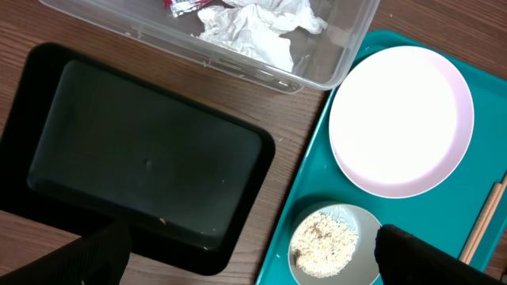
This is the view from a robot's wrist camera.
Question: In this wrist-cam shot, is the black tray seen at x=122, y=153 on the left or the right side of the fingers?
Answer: left

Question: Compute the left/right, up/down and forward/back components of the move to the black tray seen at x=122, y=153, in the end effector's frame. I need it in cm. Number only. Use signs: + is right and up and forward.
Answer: -16.0, -7.6, 20.3

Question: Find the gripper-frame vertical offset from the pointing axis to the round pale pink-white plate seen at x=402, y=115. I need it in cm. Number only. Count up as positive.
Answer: -4.0

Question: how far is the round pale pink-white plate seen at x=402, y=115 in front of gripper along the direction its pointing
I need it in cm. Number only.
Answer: 24.1

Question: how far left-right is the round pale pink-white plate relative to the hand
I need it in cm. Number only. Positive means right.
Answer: 19.0

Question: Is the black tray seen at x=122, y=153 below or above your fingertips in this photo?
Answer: above

